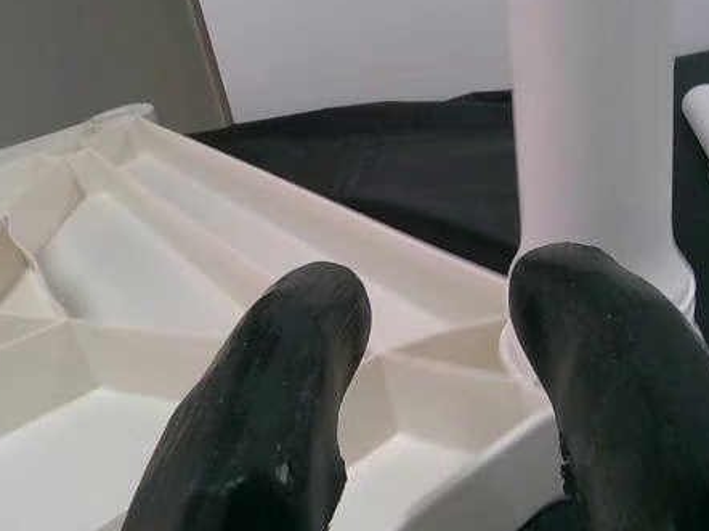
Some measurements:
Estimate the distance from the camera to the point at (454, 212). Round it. around 11in
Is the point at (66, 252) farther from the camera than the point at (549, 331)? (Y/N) Y
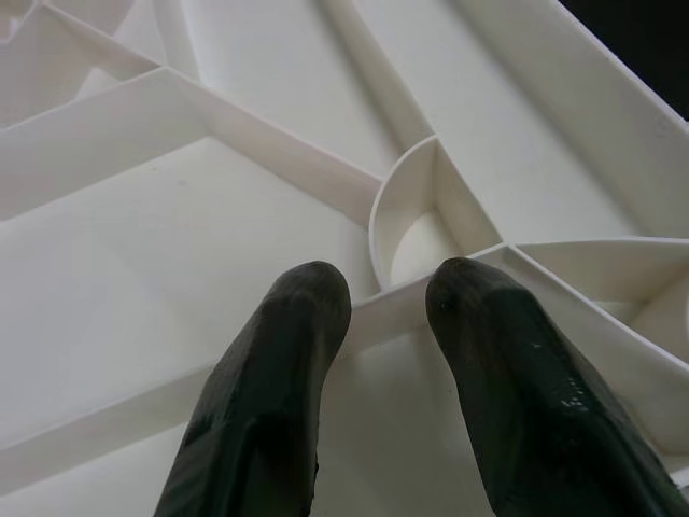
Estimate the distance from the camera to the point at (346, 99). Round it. around 6in
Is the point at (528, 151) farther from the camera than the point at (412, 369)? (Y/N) Y
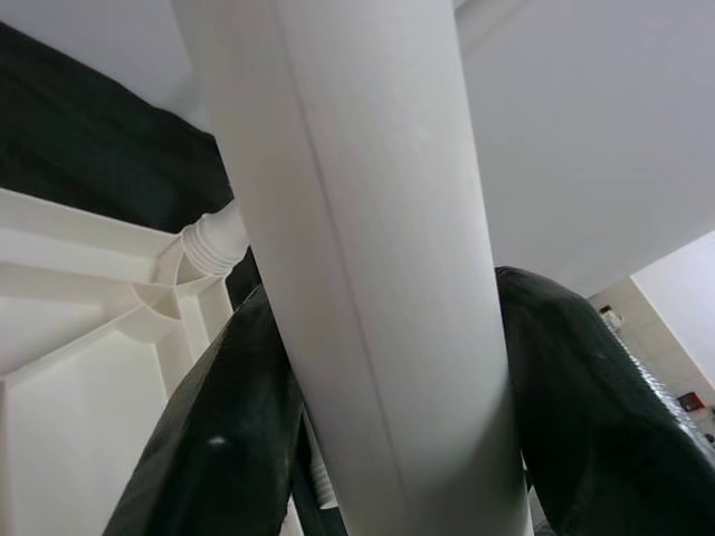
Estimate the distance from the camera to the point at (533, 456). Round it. around 3in
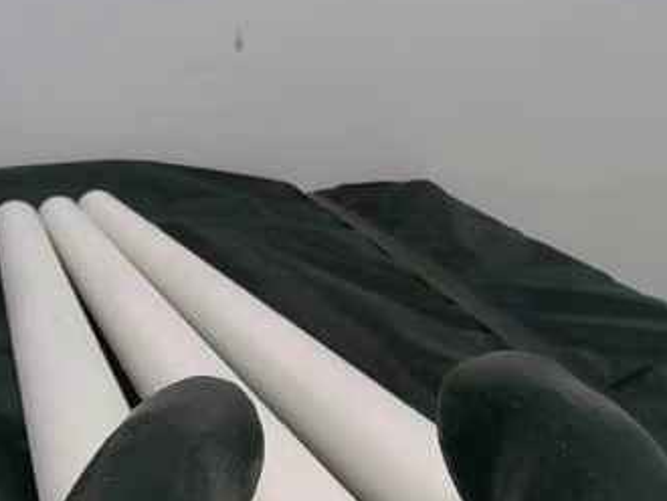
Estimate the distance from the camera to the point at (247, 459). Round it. around 4in
